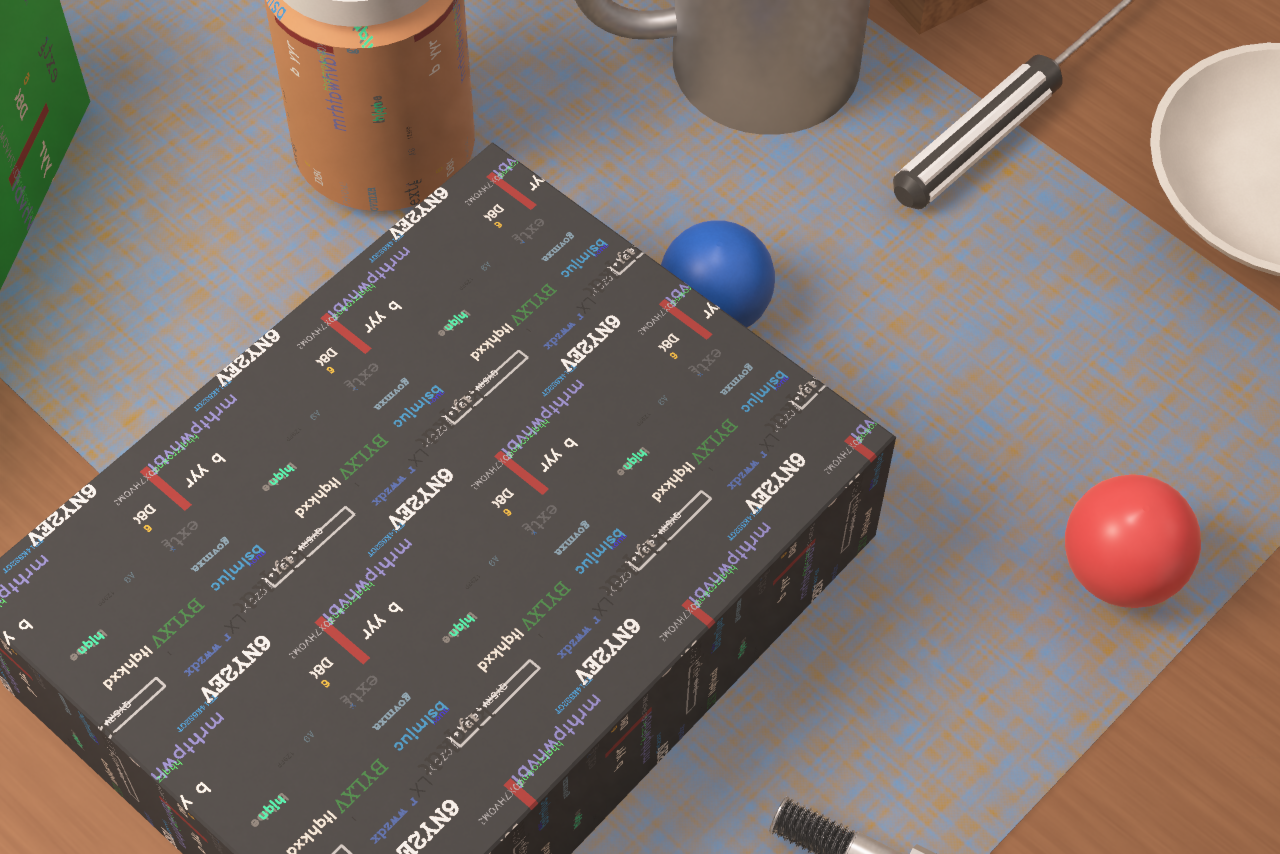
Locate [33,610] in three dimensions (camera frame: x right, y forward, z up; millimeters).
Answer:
(-165, 613, -50)

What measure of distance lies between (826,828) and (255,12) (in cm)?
36.5

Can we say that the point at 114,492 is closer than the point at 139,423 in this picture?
Yes

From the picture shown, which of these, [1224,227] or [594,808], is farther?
[1224,227]

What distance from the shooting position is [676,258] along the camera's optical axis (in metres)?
0.713

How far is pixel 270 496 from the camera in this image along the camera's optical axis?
2.076 ft

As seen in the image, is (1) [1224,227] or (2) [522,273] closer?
(2) [522,273]

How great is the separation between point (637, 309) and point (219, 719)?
172 mm

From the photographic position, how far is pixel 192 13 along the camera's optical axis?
80.5 centimetres

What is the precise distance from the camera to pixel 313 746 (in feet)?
1.948

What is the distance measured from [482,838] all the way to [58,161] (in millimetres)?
312

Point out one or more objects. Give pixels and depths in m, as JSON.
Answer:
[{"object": "ball", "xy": [724, 267], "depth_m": 0.706}]

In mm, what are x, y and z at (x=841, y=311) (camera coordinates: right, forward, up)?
(66, 741, 38)

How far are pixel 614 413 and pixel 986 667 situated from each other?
13.7 centimetres

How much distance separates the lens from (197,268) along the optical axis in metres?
0.747

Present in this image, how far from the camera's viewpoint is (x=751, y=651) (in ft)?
2.177

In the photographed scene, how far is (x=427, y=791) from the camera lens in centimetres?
58.7

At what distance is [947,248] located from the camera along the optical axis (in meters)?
0.755
